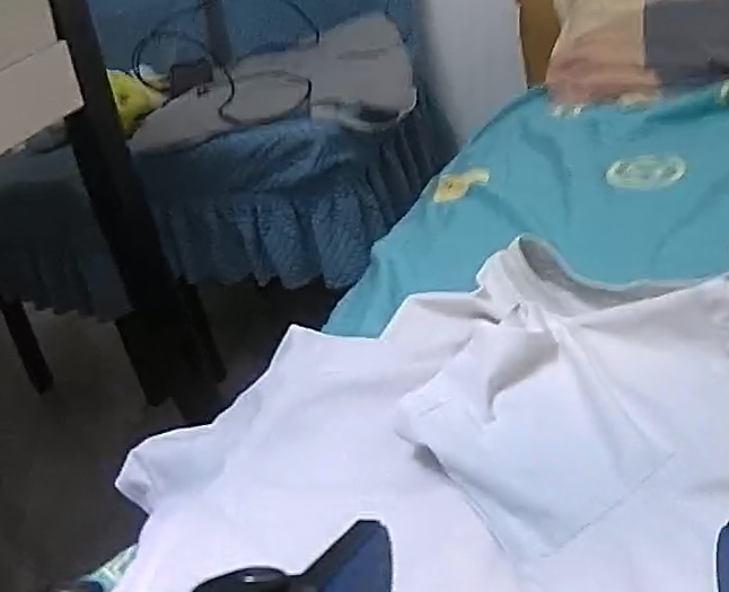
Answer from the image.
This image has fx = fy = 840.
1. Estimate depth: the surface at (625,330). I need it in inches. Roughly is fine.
The range from the camera to the surface at (625,330) is 19 in.
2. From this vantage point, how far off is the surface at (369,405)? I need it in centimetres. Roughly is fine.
The surface at (369,405) sits 51 cm from the camera.
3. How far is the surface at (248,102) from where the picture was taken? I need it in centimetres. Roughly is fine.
Along the camera's viewing axis, the surface at (248,102) is 119 cm out.
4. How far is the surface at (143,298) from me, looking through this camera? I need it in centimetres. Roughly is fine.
The distance from the camera to the surface at (143,298) is 98 cm.
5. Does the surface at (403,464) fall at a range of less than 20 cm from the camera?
Nope
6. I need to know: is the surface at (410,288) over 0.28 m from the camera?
Yep
